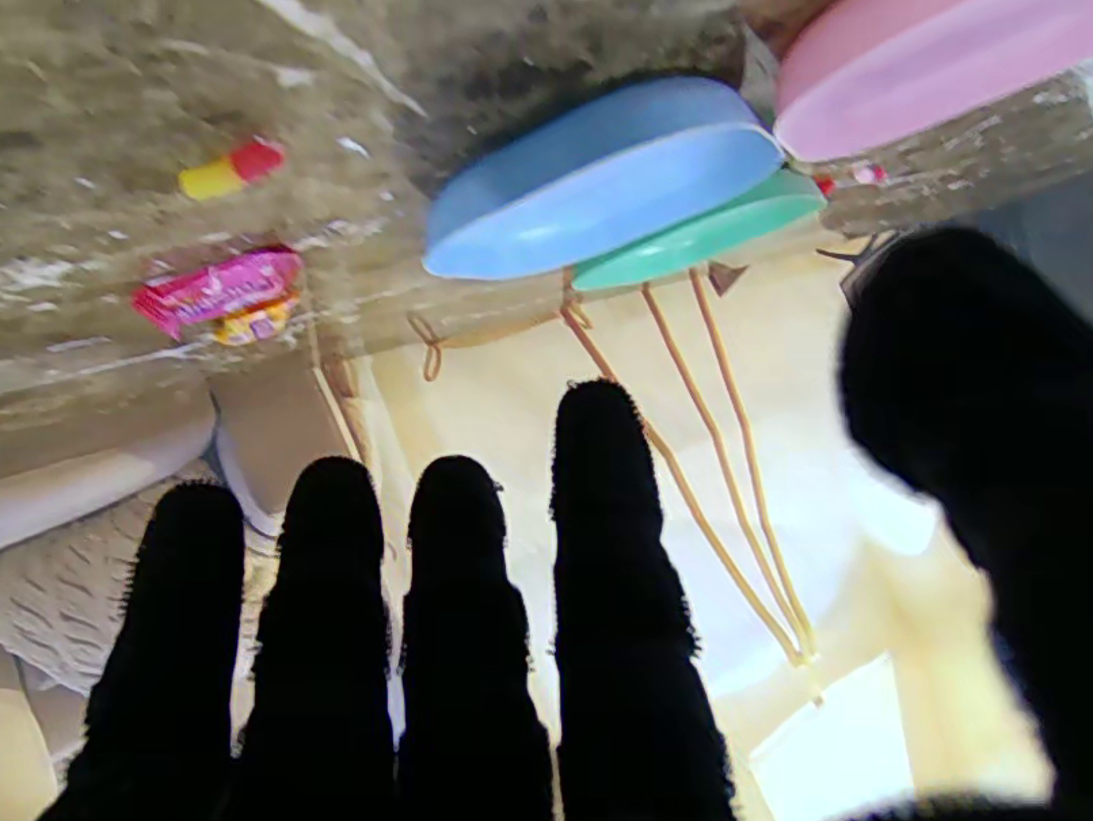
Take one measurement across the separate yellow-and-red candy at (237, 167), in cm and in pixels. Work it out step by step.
Physical span ≈ 3.1 cm
Opposite edges: (183, 192), (281, 149)
Span in pixels = √((281 - 183)² + (192 - 149)²) = 107 px
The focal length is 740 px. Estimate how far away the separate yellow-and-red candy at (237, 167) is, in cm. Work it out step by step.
Depth = focal length · physical span / span in pixels = 740 · 3.1 / 107 = 21.4 cm
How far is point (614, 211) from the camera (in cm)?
32.4
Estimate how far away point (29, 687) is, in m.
0.500
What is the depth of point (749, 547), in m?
0.719
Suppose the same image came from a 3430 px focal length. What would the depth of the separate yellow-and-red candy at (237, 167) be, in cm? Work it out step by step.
Depth = focal length · physical span / span in pixels = 3430 · 3.1 / 107 = 99.4 cm
